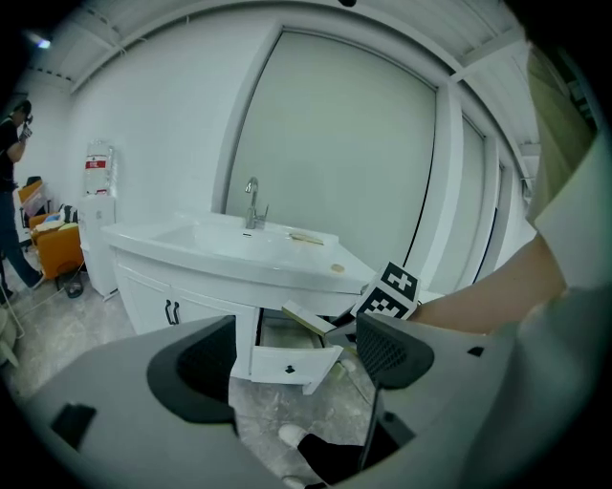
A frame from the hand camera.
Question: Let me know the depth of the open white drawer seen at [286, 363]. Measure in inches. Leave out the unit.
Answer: 16.5

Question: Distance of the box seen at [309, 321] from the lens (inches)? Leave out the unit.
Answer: 11.4

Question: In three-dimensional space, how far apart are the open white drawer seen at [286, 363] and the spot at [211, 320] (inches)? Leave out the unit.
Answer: 20.2

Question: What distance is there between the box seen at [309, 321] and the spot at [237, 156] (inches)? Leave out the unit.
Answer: 38.9

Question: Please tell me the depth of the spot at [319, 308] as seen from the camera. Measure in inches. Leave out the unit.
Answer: 15.9

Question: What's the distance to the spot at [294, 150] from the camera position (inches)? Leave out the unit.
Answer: 32.2

